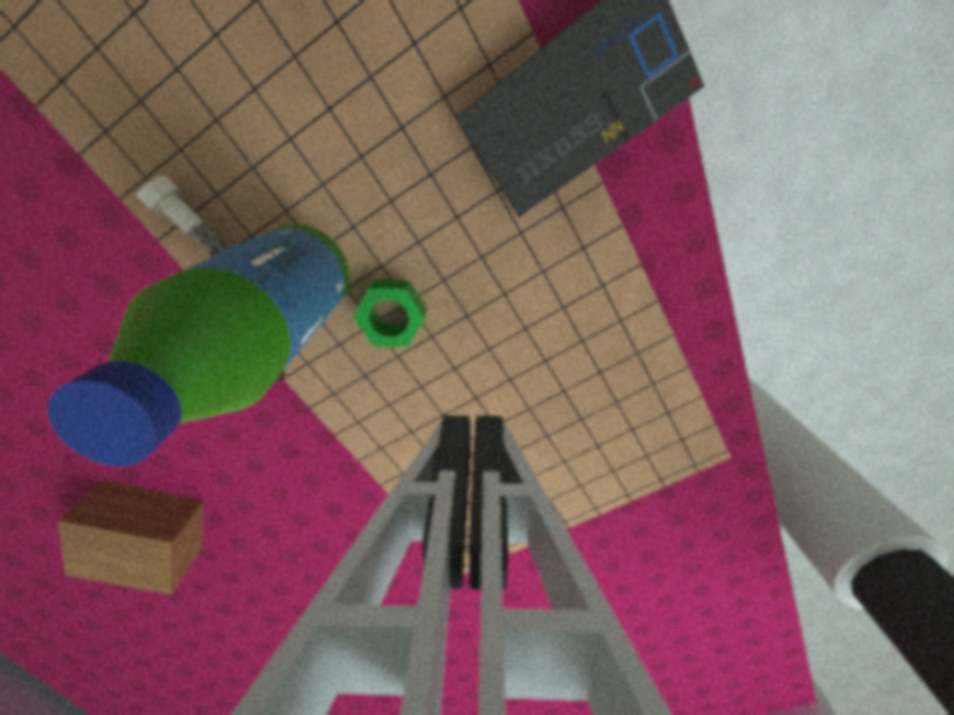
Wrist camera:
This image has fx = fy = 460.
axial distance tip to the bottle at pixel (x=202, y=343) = 4.7 centimeters.
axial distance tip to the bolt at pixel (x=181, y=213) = 17.3 centimeters.
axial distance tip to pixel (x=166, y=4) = 19.0 centimeters.
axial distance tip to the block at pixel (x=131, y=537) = 13.7 centimeters.
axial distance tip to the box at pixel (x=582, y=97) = 16.6 centimeters.
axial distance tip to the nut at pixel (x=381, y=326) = 17.9 centimeters.
